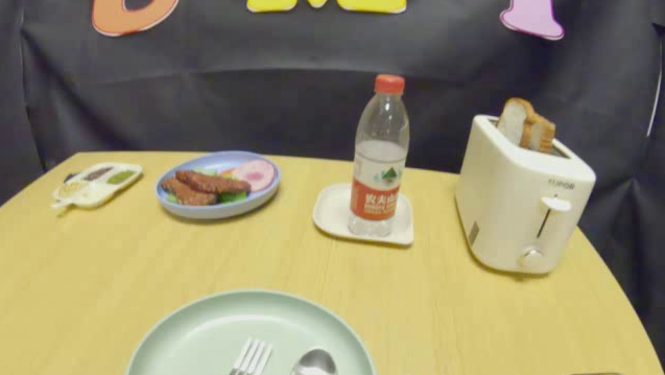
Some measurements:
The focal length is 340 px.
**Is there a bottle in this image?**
Yep

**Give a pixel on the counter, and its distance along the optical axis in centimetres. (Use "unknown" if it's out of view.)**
(43, 295), 28.1 centimeters

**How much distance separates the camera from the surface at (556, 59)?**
61.0 centimeters

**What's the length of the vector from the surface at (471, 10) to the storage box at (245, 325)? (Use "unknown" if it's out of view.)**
unknown

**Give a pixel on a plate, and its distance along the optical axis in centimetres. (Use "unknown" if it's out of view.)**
(189, 342), 24.6 centimeters

